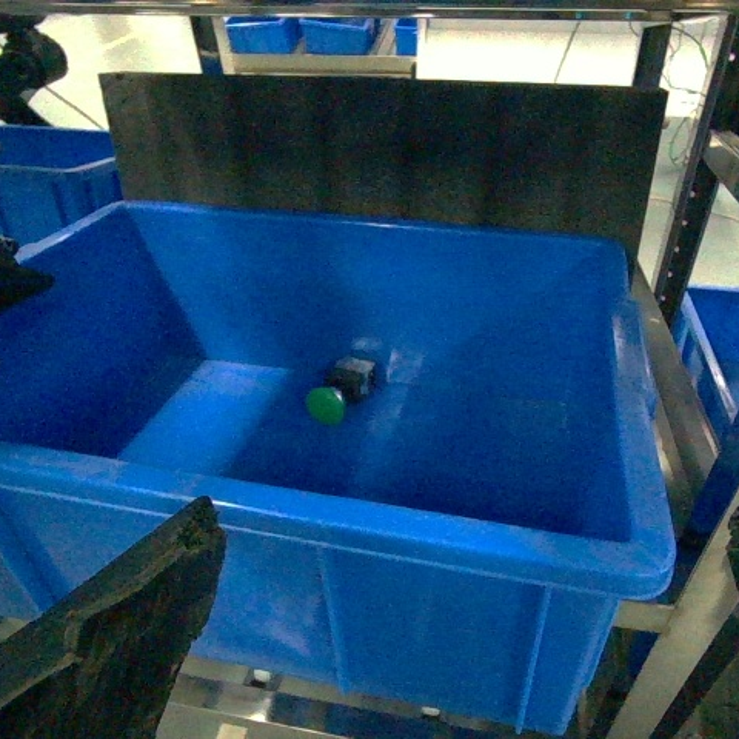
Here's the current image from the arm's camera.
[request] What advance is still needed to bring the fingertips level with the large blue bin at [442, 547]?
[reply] 9.8 centimeters
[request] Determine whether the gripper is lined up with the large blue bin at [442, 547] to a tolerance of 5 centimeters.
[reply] No
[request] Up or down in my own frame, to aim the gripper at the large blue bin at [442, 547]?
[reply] Down
